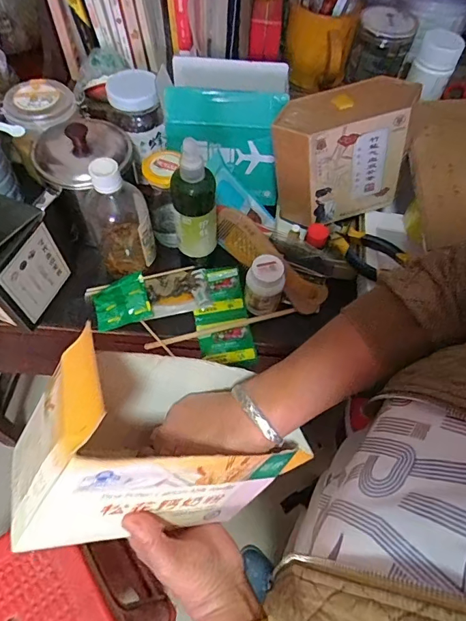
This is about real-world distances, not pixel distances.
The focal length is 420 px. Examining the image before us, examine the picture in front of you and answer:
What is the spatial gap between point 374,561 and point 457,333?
0.17 meters

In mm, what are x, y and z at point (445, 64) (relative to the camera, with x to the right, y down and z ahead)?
(318, -368, 613)

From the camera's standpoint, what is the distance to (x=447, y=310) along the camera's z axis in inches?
12.37

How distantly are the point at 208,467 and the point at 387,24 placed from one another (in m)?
0.69

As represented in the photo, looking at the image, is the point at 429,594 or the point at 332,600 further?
the point at 332,600

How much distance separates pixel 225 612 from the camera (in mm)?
342

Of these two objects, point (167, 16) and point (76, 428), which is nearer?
point (76, 428)

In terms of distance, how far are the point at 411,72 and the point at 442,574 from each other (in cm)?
66.8

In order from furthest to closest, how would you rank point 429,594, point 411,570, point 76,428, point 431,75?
1. point 431,75
2. point 76,428
3. point 411,570
4. point 429,594

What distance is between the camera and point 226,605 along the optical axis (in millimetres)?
346

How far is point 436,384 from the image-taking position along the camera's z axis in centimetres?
27.7

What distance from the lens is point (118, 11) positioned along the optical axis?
63.5 cm

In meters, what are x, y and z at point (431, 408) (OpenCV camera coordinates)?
(0.126, 0.062, 0.267)

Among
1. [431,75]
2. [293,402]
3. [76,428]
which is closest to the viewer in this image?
[76,428]

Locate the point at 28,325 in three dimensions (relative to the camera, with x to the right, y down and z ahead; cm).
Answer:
(-25.8, 1.9, 54.7)

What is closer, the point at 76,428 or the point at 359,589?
the point at 359,589

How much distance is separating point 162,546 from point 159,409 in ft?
0.37

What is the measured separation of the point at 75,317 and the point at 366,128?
44.2 cm

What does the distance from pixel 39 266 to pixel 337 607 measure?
0.47 metres

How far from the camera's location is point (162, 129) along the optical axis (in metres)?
0.59

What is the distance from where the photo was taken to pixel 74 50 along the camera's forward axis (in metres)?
0.71

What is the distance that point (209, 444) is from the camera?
1.117ft

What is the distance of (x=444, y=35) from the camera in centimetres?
61.4
